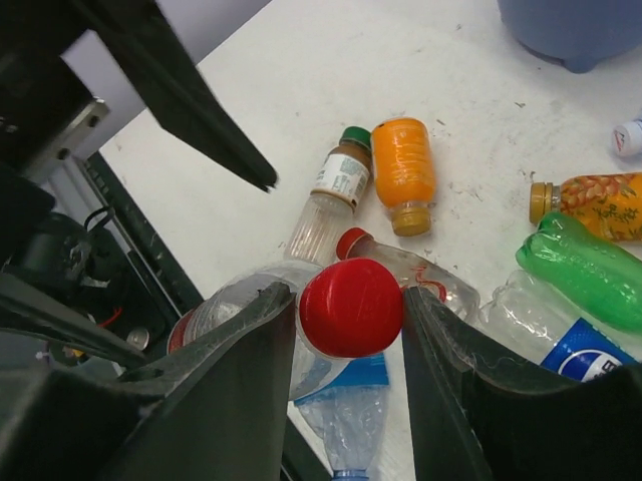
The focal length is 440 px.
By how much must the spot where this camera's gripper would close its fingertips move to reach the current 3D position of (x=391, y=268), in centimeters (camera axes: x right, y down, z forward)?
(5.6, 0.7, 24.9)

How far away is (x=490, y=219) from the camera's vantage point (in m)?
0.44

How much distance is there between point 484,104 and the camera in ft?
1.63

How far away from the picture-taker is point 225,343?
0.09 metres

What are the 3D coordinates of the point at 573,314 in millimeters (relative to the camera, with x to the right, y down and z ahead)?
(204, 60, 334)

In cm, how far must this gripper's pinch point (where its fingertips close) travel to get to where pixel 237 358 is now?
6.7

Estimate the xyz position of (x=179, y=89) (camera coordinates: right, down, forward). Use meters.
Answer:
(-0.054, -0.058, 0.170)

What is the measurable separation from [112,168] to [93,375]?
304 mm

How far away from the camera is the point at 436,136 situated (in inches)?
19.76

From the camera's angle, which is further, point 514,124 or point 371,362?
point 514,124

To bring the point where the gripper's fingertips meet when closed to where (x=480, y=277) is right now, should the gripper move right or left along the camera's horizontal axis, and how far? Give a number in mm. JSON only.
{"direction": "right", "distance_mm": 149}

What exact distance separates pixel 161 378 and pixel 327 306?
0.207 ft

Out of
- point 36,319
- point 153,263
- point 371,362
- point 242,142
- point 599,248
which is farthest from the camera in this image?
point 153,263

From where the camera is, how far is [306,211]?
465mm

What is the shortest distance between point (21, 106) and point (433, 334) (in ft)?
0.58

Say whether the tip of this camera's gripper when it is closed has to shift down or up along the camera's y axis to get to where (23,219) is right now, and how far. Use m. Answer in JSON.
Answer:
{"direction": "up", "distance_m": 0.027}

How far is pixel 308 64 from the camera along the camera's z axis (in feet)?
2.04

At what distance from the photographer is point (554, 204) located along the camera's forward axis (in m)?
0.38

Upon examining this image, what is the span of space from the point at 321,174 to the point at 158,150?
0.30m

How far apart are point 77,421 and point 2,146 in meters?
0.18

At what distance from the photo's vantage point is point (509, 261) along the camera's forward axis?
1.364 ft

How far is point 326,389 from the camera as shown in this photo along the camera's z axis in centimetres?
38.9

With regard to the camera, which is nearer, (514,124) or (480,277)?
(480,277)

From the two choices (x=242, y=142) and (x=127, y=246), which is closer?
(x=242, y=142)

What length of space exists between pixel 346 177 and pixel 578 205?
0.738ft

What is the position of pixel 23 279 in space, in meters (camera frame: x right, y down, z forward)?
(-0.275, 0.036, 0.424)

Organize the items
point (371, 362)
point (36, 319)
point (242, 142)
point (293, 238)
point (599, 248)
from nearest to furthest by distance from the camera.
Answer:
point (36, 319) < point (242, 142) < point (599, 248) < point (371, 362) < point (293, 238)
